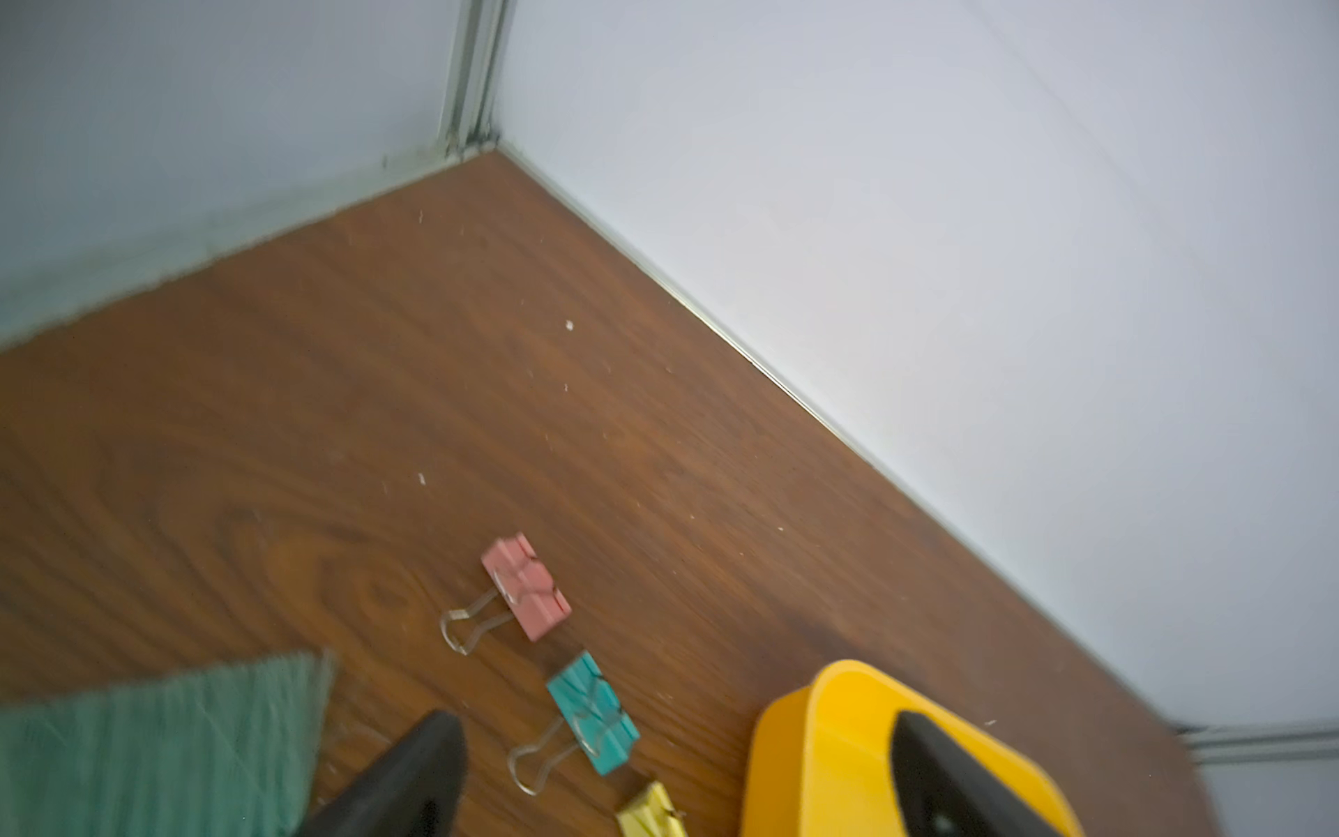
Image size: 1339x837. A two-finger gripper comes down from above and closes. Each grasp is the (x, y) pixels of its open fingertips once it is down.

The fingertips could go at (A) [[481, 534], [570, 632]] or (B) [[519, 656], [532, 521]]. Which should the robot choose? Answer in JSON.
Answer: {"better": "A", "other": "slips"}

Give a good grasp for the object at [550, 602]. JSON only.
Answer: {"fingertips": [[490, 534], [559, 640]]}

